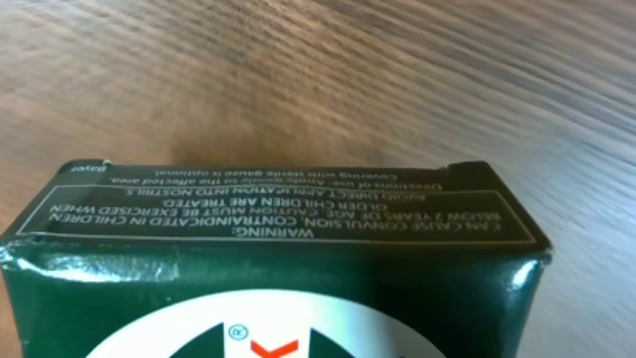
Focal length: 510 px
The depth of pixel (611, 246) is 121 millimeters.
The Euclidean distance from pixel (523, 301) to pixel (285, 178) measures 34 millimeters.
Of pixel (573, 262) and pixel (285, 178), nearest the camera position is pixel (285, 178).
